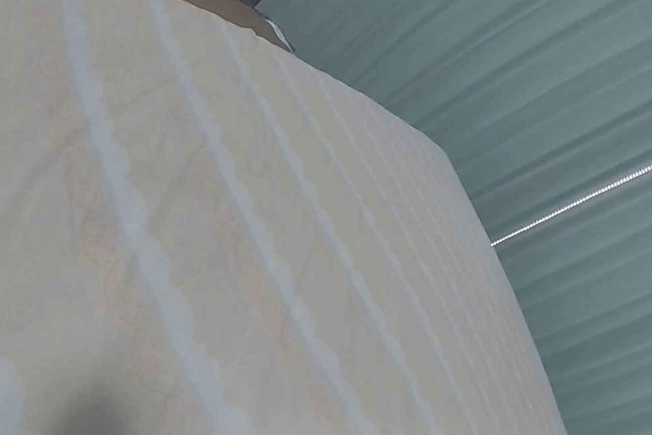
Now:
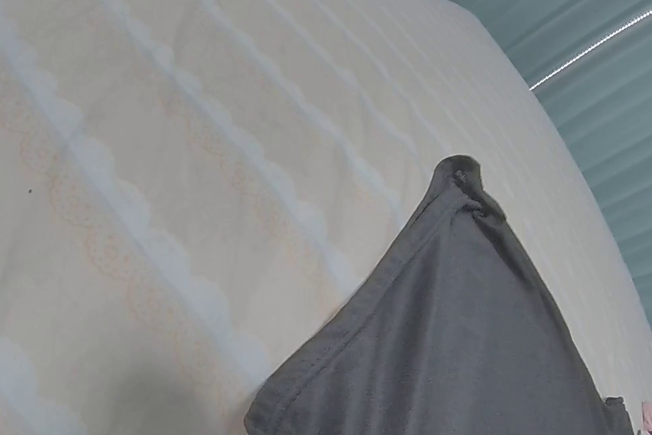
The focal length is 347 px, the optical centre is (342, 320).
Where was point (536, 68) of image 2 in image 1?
[504, 221]
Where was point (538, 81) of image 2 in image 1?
[504, 236]
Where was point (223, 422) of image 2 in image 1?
moved
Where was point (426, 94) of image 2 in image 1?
[255, 272]
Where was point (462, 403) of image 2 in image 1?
out of view
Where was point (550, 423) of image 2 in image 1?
out of view
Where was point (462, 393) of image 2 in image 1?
out of view
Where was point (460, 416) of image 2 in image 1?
out of view
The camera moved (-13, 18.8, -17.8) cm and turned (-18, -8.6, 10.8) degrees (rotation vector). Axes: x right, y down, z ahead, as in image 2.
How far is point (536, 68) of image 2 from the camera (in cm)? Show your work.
Same point in image 1: (504, 221)
Lens distortion: too large to triangulate
Depth by eye ≈ 107.0 cm
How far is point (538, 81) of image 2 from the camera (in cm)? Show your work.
Same point in image 1: (504, 236)
Lens distortion: too large to triangulate
Depth by eye ≈ 109.0 cm
